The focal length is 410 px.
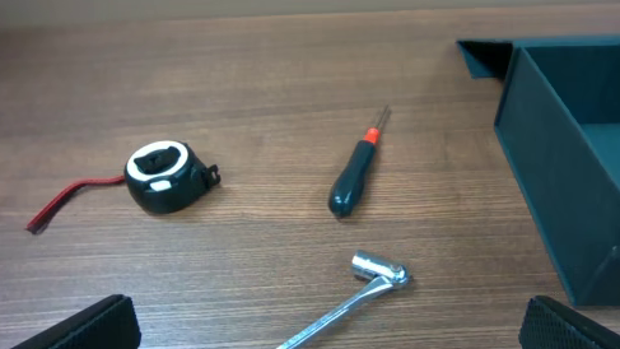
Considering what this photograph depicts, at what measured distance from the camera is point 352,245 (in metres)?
0.282

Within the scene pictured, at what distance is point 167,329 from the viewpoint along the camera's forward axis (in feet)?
0.817

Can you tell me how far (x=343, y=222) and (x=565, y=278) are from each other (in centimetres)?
14.6

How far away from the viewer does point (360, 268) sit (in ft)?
0.836

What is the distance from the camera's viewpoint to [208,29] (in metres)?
0.555

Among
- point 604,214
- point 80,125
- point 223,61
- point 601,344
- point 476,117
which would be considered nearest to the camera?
point 601,344

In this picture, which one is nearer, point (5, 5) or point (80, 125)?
point (80, 125)

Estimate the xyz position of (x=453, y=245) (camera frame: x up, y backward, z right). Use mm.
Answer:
(-48, -275, 97)

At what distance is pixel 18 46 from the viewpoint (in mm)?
559

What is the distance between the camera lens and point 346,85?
16.96 inches

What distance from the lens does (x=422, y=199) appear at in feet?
1.008

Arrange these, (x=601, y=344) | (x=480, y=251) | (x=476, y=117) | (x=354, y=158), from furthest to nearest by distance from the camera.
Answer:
(x=476, y=117), (x=354, y=158), (x=480, y=251), (x=601, y=344)

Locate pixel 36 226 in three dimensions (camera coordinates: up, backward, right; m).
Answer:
(-0.038, -0.318, -0.204)

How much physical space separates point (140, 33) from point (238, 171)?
0.331 meters

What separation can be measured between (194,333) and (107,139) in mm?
227

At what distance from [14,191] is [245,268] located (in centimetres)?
21.6

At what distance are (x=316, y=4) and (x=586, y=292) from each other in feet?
1.623

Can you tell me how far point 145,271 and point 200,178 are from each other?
7.6 cm

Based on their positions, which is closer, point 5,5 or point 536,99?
point 536,99

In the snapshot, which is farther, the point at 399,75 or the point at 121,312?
the point at 399,75

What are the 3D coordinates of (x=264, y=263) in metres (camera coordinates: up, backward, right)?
(-0.059, -0.277, -0.030)

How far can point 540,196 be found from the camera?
27.8cm

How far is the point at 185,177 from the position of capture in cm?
30.8
